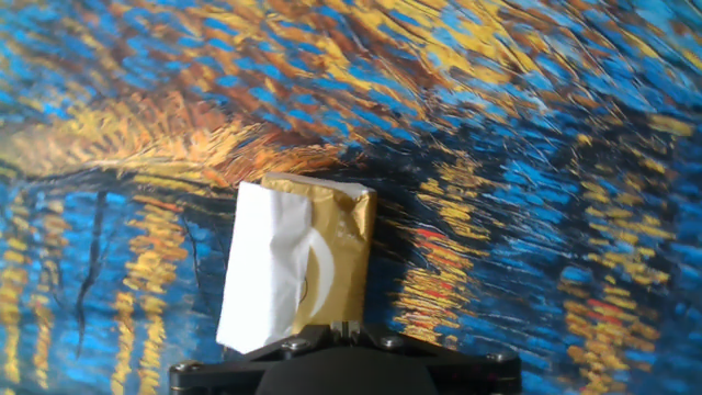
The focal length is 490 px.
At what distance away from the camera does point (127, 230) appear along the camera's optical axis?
460 mm

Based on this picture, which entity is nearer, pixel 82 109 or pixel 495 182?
pixel 495 182

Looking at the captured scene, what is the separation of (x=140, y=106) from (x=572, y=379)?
1.441 feet

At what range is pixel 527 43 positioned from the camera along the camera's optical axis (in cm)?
39.9

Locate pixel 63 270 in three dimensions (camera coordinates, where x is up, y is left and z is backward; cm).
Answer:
(-7.4, 27.6, -47.2)

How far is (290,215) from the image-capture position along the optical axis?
0.36 meters

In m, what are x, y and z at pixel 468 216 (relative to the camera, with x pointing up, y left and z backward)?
(-0.020, -0.095, -0.411)

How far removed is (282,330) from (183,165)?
0.18 m

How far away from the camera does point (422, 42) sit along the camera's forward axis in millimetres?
413

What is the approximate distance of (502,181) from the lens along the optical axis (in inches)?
15.97

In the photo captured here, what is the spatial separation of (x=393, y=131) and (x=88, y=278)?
1.037ft

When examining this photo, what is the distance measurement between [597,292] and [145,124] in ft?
1.36

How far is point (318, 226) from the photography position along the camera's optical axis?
14.65 inches

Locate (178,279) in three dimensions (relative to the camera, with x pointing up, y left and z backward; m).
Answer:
(-0.079, 0.161, -0.454)

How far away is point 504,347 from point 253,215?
9.09 inches

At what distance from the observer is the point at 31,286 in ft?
1.57

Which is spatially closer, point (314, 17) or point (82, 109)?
point (314, 17)

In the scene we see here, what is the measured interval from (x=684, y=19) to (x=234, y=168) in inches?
15.05

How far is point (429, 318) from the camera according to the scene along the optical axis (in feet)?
1.38

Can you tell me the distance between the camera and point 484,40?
15.93 inches

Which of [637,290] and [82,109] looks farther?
[82,109]
